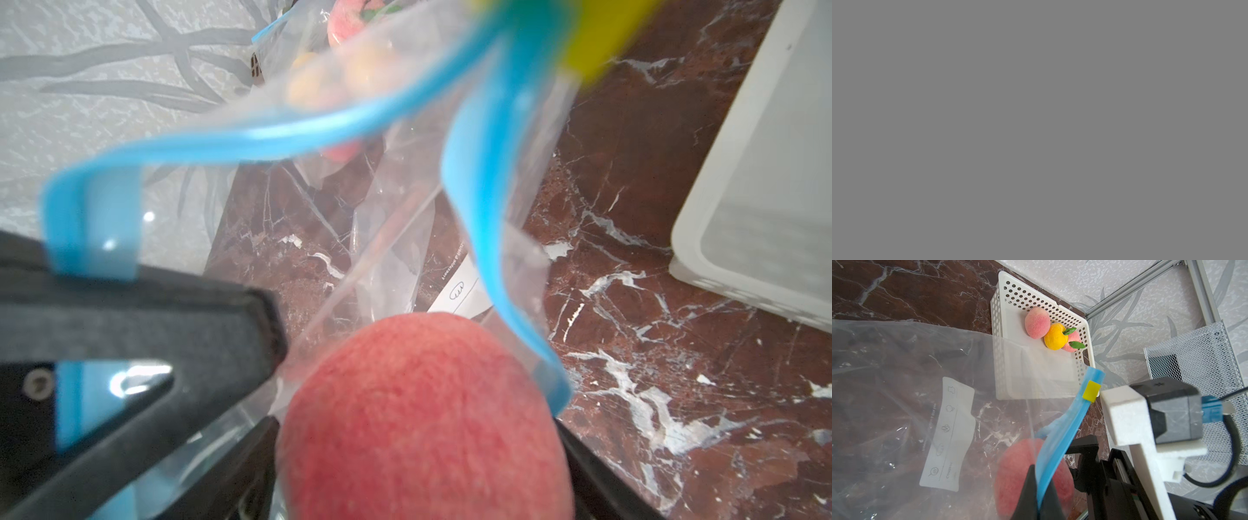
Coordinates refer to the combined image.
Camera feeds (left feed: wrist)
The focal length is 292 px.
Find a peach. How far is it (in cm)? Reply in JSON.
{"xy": [423, 417], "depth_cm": 6.5}
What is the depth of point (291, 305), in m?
0.406
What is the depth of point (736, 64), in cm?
20.3
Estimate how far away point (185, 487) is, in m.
0.267
